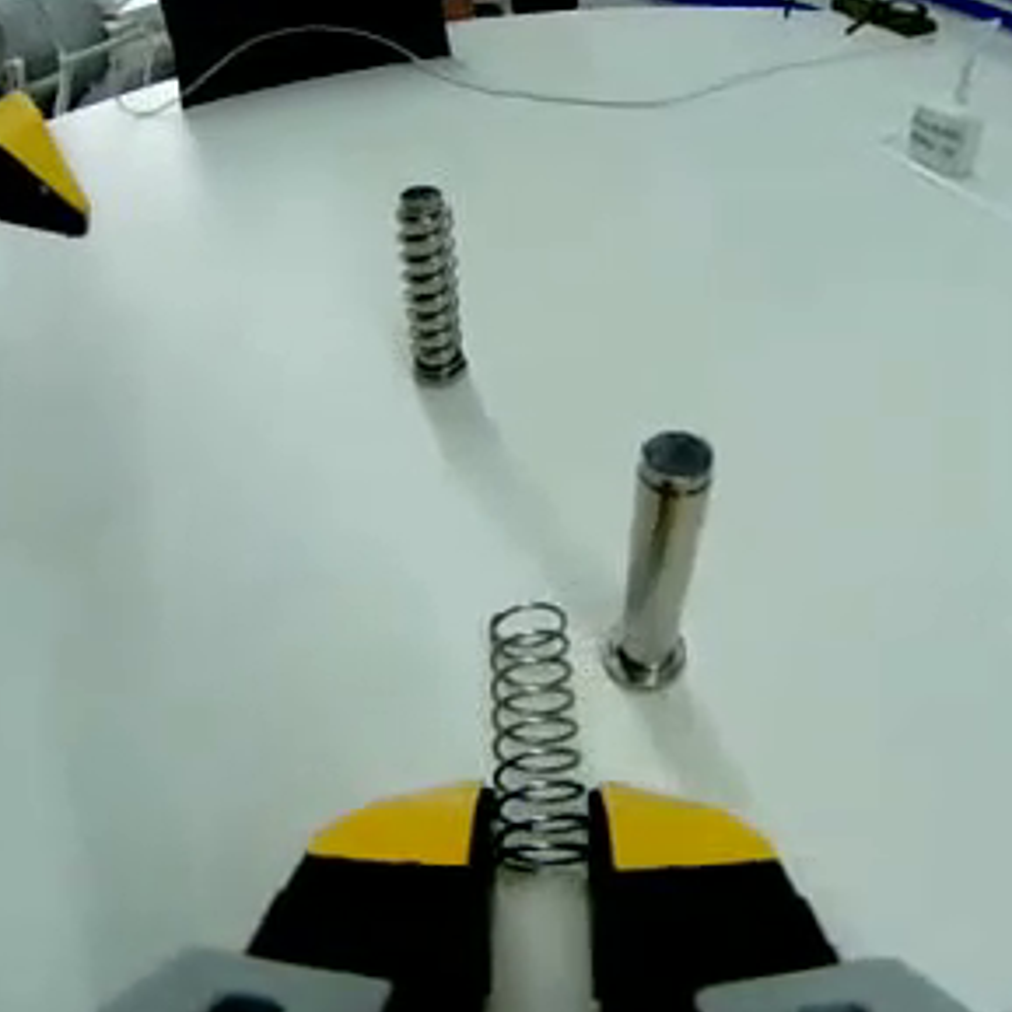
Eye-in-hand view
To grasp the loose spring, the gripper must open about 0.7 in.
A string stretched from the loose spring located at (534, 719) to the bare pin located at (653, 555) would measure 1.8 in.
